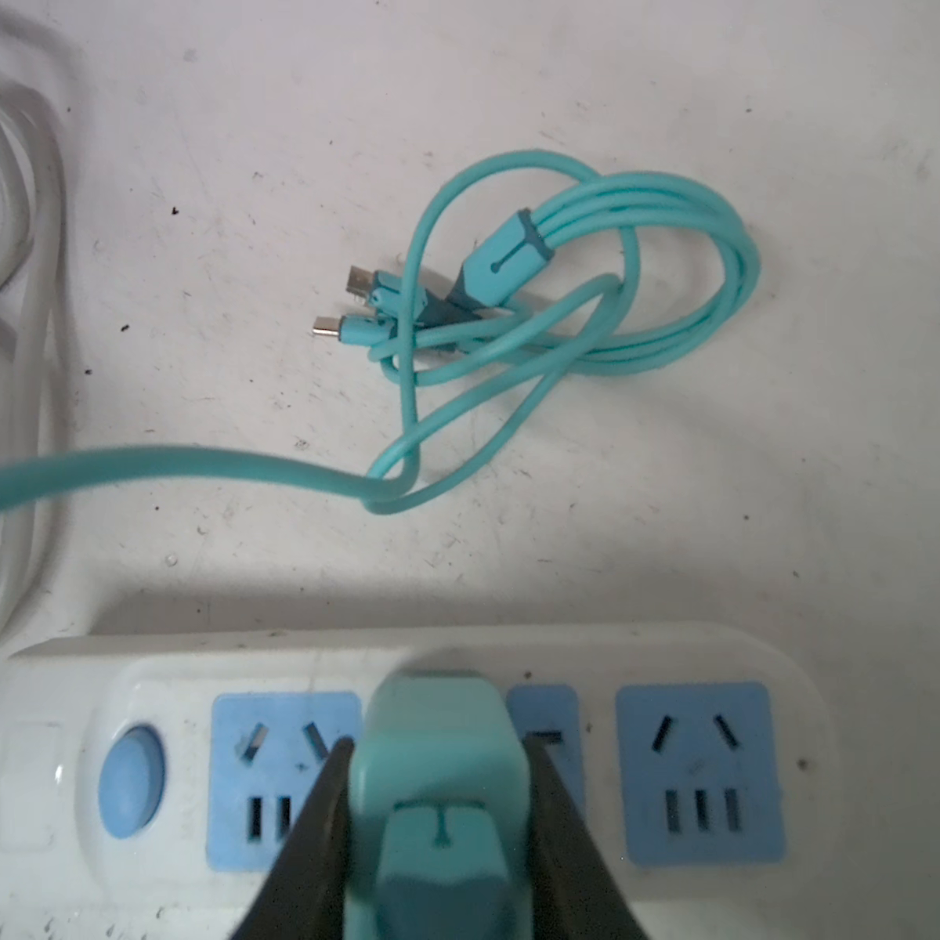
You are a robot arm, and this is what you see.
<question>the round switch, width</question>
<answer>15 mm</answer>
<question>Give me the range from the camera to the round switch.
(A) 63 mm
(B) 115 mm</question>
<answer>(B)</answer>
